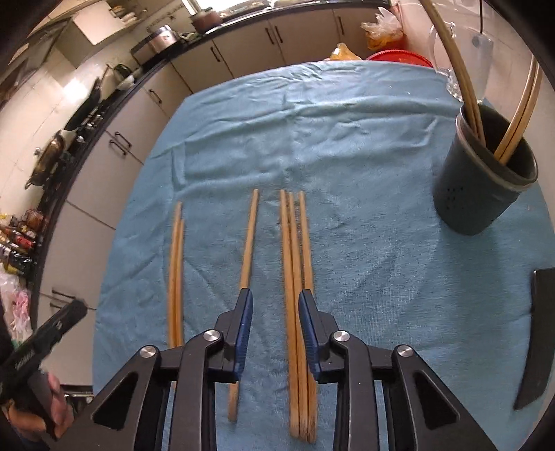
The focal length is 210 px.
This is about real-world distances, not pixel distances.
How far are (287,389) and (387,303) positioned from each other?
111mm

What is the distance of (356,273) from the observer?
0.170 meters

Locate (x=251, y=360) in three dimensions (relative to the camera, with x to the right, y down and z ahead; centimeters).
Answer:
(-2.0, 10.7, 16.7)

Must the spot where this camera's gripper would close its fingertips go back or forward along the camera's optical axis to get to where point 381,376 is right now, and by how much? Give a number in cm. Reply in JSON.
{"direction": "back", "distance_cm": 6.7}

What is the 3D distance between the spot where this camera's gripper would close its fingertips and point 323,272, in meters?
0.066

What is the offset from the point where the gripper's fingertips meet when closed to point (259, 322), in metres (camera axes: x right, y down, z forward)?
(-0.014, 0.037, 0.050)

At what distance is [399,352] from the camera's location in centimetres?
6.2

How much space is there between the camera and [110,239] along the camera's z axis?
0.785m

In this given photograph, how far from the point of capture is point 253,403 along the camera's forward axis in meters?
0.150

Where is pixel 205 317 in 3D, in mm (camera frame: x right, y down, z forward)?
(-67, 77, 196)

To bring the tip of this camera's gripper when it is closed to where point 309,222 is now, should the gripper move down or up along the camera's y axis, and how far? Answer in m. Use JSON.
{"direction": "up", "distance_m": 0.054}

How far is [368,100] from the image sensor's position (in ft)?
0.787

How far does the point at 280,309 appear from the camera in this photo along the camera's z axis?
0.179 meters

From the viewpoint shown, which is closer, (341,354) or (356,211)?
(341,354)

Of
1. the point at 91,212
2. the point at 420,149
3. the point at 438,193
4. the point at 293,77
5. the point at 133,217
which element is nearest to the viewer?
the point at 438,193

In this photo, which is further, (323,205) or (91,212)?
(91,212)

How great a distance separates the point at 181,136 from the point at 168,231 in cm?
20.9

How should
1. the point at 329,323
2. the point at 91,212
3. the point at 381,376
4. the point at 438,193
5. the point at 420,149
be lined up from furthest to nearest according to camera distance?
the point at 91,212 > the point at 420,149 > the point at 438,193 > the point at 329,323 > the point at 381,376

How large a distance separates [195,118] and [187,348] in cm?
43.0

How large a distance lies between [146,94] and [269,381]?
1410 millimetres

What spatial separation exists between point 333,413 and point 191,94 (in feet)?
5.886

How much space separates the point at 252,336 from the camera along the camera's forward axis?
0.578ft

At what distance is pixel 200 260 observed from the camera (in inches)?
8.78

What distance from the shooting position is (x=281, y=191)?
0.729ft

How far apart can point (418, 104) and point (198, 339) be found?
0.369m

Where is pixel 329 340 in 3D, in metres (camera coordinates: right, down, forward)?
(0.023, 0.040, 0.076)

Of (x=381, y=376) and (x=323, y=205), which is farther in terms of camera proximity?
(x=323, y=205)
